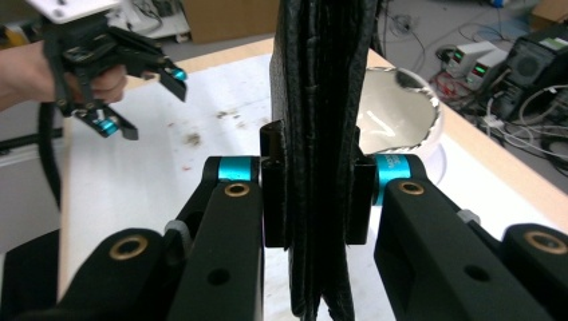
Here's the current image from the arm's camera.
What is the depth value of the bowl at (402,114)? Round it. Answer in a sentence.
Judging by eye, the bowl at (402,114) is 13 in from the camera.
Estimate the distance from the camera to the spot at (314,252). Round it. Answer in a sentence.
The camera's distance to the spot at (314,252) comes out to 3 in.
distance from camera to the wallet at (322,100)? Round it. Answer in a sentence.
In this image, the depth of the wallet at (322,100) is roughly 3 in.
